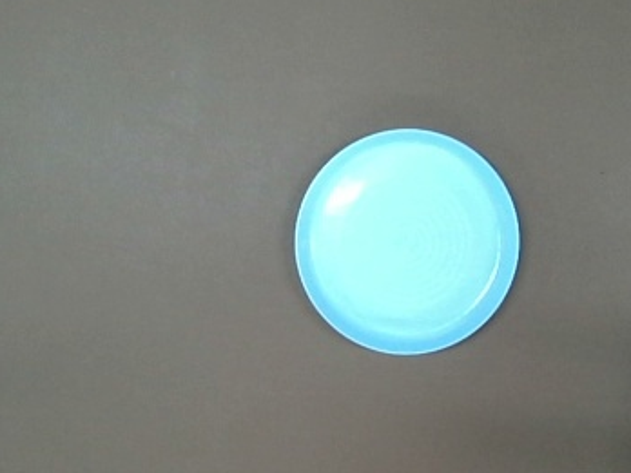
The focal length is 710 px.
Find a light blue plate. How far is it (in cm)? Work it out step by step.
Pixel: (407, 222)
Edge pixels: (407, 129), (407, 354)
Span in pixels = 354 - 129 = 225 px
Physical span: about 18.7 cm
Distance = focal length * physical span / span in pixels = 710 * 18.7 / 225 = 59.0 cm
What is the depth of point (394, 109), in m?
0.59
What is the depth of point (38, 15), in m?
0.59
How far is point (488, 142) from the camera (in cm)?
58.6
